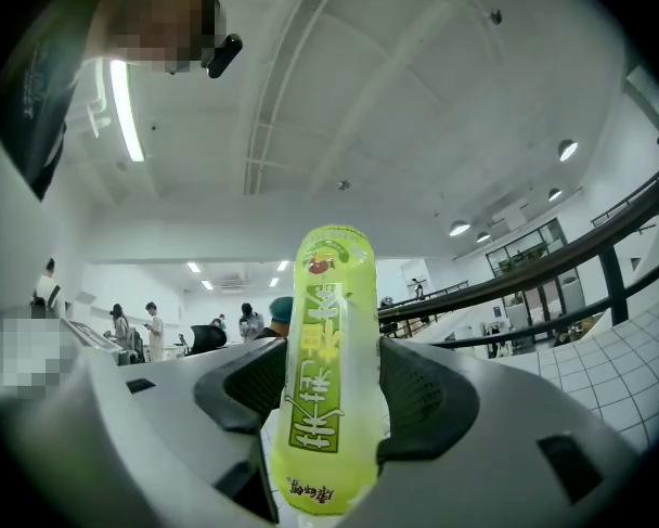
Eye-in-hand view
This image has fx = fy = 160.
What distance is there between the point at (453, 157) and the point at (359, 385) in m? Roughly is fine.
Approximately 4.3 m.
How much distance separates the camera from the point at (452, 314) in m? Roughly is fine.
Approximately 4.4 m.
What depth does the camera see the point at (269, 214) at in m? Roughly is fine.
Approximately 2.8 m.
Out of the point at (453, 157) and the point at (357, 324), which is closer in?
The point at (357, 324).
